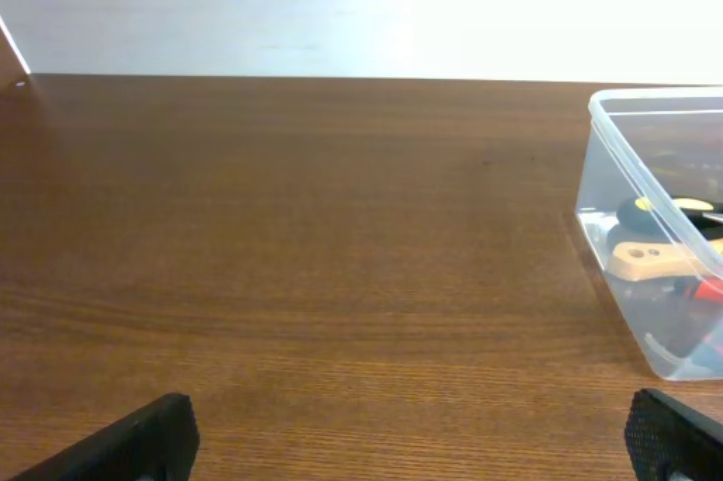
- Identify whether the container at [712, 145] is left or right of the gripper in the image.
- My answer: right.
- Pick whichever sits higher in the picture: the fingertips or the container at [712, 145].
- The container at [712, 145] is higher in the picture.
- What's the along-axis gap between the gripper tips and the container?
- Roughly 0.284 m ahead of the tips.
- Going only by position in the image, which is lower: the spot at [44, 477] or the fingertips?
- In the image, the spot at [44, 477] appears lower than the fingertips.
